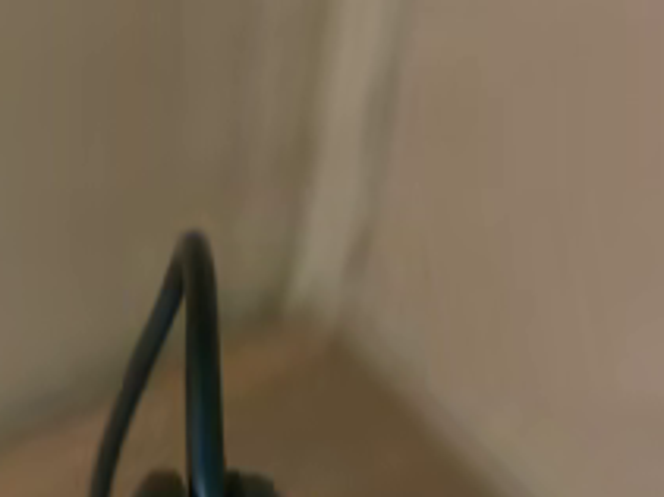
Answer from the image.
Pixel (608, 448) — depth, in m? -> It's 0.347 m away.
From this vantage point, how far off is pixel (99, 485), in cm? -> That's 36.3 cm.
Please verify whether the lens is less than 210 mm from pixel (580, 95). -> No
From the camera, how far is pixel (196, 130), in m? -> The camera is 0.344 m from pixel (196, 130).
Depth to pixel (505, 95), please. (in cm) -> 31.8 cm.
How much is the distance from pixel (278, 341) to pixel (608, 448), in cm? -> It's about 14.6 cm.
